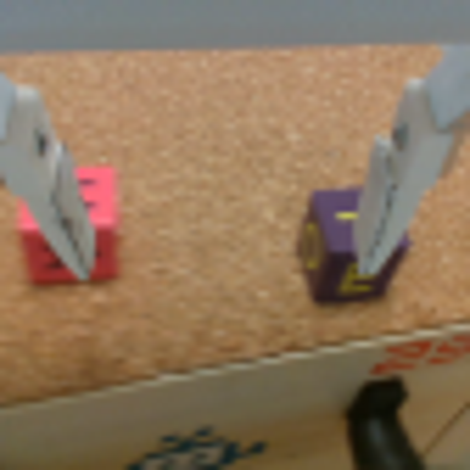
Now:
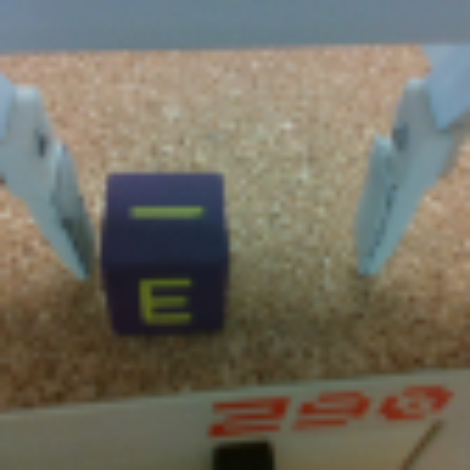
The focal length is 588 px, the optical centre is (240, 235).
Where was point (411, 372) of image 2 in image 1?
out of view
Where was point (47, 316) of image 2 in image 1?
[264, 295]
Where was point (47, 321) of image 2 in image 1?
[266, 298]
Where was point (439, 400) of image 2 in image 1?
out of view
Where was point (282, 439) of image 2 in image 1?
[412, 374]
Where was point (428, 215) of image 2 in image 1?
out of view
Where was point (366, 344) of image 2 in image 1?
out of view
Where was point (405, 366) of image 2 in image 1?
out of view
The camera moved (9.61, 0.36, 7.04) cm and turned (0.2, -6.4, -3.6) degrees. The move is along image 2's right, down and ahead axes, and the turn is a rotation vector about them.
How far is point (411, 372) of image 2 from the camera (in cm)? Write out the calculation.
Match in image 1: out of view, so can't triangulate
Depth by eye ≈ 17.9 cm
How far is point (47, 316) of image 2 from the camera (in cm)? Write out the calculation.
Match in image 1: (264, 295)
Lens distortion: small
With the camera's turn undone = (264, 295) rotated by (-0.2, 6.4, 3.6) degrees = (326, 301)
Shift in x = 326 - 47 = 279 px
Pixels from centre = 326 - 240 = 86 px
Depth = (focal length × move right - pixels from centre × move ahead) / shift = (588 × 9.61 - 86 × 7.04) / 279 = (5650.68 - 605.44) / 279 = 5045.24 / 279 = 18.1 cm
